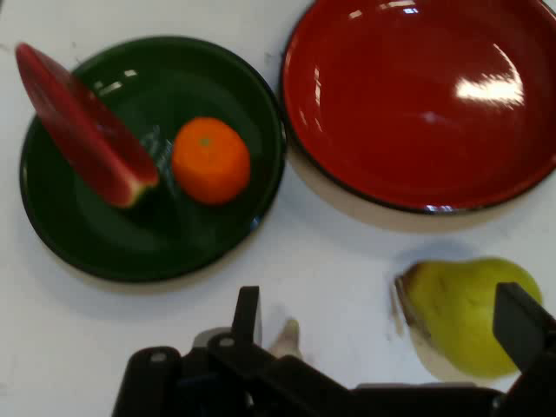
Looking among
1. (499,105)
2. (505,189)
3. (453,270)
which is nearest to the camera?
(453,270)

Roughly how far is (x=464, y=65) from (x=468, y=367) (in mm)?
262

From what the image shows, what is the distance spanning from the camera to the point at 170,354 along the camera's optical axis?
0.394 feet

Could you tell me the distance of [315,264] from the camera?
413 mm

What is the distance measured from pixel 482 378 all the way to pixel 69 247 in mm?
322

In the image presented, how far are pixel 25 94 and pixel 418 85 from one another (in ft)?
1.185

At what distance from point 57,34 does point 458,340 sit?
1.500 feet

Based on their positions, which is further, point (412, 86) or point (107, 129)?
point (412, 86)

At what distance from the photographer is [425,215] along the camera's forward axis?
419 millimetres

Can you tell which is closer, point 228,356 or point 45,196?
point 228,356

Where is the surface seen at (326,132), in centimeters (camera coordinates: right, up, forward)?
(4.1, 6.5, 44.8)

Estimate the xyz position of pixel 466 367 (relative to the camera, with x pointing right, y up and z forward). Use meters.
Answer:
(0.119, -0.102, 0.338)

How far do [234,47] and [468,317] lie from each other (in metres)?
0.320

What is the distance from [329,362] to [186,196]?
0.584 feet

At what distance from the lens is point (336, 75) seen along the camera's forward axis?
0.467 m

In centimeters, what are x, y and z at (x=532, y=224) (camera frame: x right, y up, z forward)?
(19.6, -1.3, 40.9)

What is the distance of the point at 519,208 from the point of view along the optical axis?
1.359 ft

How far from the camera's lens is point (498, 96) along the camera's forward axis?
0.448 meters

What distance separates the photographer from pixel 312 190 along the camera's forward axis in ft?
1.430

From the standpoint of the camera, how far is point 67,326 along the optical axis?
0.413 m

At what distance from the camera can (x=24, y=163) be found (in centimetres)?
44.1

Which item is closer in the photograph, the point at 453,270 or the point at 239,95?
the point at 453,270

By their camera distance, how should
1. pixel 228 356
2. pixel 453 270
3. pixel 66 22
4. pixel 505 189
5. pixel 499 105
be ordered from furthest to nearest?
pixel 66 22, pixel 499 105, pixel 505 189, pixel 453 270, pixel 228 356
